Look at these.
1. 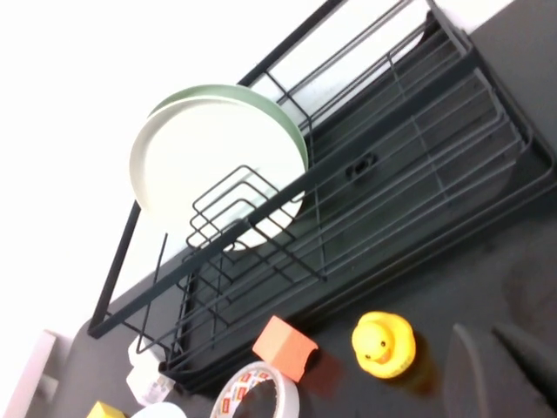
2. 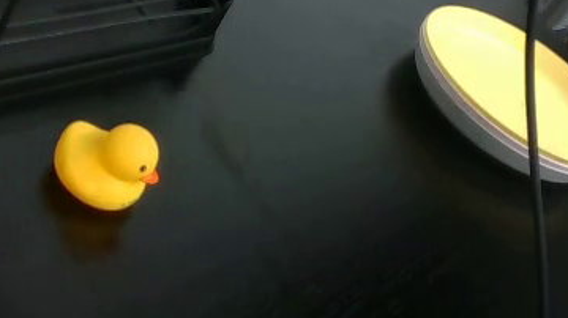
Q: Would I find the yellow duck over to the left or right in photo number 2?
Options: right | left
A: left
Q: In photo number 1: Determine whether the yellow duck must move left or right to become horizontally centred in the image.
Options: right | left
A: left
